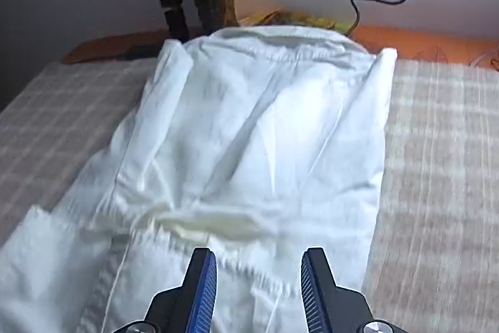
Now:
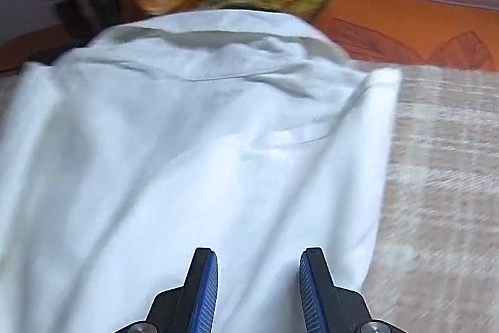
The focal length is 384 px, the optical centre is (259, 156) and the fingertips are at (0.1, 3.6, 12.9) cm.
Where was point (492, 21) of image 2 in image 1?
[449, 41]
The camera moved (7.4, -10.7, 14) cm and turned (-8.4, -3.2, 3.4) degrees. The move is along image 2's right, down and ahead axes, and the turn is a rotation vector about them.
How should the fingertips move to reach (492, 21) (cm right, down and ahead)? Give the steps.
In image 1: (449, 41)
Lens distortion: too large to triangulate
Estimated depth ≈ 19.0 cm
Right of the camera ≈ 14.1 cm
Down from the camera ≈ -8.1 cm
From the fingertips = (right, down, depth) - fingertips = (14.1, -8.1, 19.0) - (0.1, 3.6, 12.9) = (14.0, -11.7, 6.1) cm
Would the fingertips close on that exact spot? no
